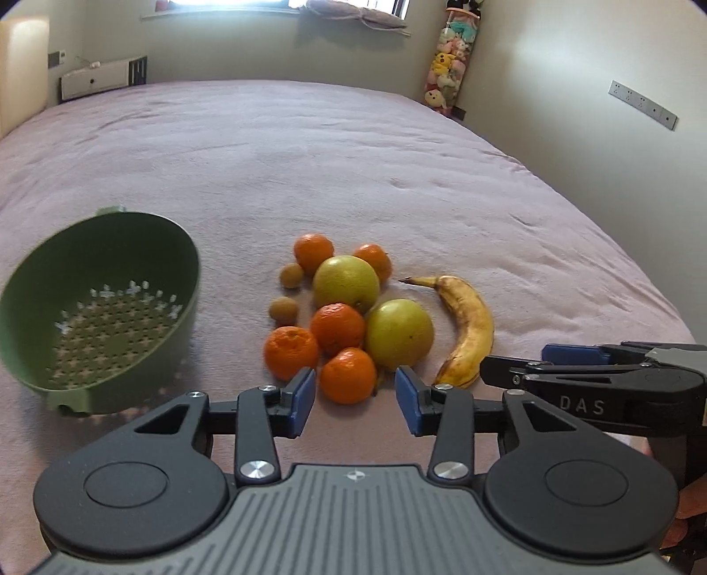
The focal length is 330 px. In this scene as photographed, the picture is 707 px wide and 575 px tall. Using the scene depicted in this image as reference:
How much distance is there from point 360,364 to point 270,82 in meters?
1.421

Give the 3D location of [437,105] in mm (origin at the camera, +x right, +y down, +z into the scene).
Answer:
(620, -1445, 2141)

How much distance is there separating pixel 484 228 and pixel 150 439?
558 mm

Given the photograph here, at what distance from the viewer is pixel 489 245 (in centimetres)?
48.4

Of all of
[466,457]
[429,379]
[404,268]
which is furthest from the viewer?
[404,268]

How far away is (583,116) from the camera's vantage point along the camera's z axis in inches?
51.38

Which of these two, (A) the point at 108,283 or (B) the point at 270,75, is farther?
(B) the point at 270,75

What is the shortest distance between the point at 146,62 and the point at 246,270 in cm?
212.5

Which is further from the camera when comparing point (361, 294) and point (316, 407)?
point (361, 294)

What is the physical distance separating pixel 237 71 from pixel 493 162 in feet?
5.872

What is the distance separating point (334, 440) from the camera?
23.5 centimetres

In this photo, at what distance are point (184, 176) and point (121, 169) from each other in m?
0.152

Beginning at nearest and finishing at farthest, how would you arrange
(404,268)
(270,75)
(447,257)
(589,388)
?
(589,388) → (404,268) → (447,257) → (270,75)

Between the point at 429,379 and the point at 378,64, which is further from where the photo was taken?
the point at 378,64

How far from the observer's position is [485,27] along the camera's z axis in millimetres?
1678

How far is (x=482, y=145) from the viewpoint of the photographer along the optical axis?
1.058 meters

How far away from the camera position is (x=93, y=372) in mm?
215

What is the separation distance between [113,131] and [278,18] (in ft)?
5.425

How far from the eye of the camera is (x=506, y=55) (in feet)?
5.362

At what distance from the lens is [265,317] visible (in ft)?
1.008

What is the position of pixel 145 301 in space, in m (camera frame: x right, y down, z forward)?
(-0.212, 0.005, 0.284)

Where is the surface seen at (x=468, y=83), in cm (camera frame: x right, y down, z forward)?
(85.3, -161.8, 201.8)

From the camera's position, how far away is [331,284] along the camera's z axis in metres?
0.299
